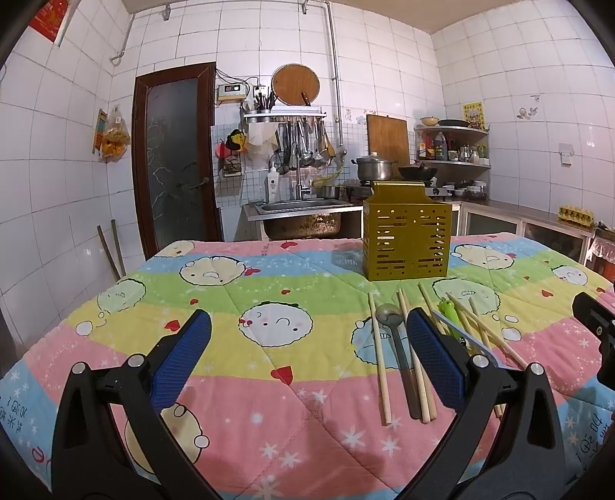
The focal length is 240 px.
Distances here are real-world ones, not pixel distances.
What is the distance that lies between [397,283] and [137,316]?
408 millimetres

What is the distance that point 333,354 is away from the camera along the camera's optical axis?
22.7 centimetres

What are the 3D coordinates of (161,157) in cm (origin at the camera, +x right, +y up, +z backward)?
(-104.3, 61.9, -137.8)

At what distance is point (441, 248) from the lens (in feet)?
1.200

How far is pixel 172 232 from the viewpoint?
154.2cm

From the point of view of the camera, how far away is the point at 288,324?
28.2cm

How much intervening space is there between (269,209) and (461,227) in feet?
4.614

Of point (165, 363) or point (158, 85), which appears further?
point (158, 85)

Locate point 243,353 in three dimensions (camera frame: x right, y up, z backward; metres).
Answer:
(-0.069, -0.116, -0.229)

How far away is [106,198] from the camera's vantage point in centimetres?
126.0

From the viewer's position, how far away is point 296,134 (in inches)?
60.48

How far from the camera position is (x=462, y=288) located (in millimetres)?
317

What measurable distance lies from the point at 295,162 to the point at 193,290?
1375mm

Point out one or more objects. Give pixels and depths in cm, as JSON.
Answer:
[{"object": "quilt-covered table", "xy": [250, 369], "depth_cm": 20.6}, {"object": "brown door", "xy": [175, 162], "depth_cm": 142.1}, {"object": "green-handled utensil", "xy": [449, 314], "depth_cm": 25.5}, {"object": "metal spoon", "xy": [396, 346], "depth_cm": 22.5}, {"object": "mustard-yellow slotted utensil holder", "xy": [406, 240], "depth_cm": 36.8}, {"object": "steel sink", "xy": [303, 215], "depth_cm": 116.7}]

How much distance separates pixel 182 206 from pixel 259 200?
57.1 cm

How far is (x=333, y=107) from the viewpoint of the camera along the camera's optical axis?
161.9 cm

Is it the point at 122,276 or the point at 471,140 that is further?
the point at 471,140
